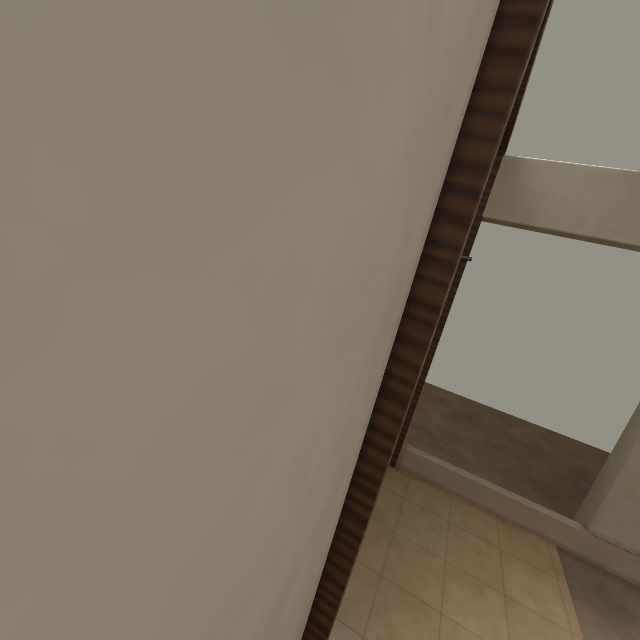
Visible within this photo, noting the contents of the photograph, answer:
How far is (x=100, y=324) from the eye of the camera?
114 millimetres

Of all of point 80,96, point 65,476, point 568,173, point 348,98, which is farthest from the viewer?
point 568,173

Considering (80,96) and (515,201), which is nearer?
(80,96)

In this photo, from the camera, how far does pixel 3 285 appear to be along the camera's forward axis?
0.284 ft

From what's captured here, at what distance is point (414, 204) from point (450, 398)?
12.526 feet

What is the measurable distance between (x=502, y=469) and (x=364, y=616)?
6.147 ft

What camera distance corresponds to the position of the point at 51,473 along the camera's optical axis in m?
0.115

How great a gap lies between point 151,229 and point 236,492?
0.221 m

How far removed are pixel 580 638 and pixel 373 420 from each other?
1830 millimetres

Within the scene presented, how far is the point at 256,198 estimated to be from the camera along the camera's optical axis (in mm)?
167

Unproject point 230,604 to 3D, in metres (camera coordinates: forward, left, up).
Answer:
(0.333, 0.092, -0.293)

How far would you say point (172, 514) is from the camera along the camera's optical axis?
190 mm

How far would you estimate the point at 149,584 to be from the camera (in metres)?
0.192

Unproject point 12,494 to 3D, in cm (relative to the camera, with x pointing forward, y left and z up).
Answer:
(10.6, 10.0, -5.7)

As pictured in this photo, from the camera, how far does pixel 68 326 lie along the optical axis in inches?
4.11

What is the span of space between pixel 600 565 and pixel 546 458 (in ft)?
3.858

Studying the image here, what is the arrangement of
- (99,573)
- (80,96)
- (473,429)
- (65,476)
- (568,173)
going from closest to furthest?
(80,96) → (65,476) → (99,573) → (568,173) → (473,429)

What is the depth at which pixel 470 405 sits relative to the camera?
12.514 feet

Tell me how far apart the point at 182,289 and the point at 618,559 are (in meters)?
2.967

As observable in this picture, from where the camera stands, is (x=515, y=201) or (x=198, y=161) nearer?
(x=198, y=161)

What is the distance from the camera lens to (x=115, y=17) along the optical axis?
3.53 inches

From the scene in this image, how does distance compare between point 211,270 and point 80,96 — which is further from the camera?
point 211,270

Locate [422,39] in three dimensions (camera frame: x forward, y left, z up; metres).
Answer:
(0.308, -0.098, 0.267)
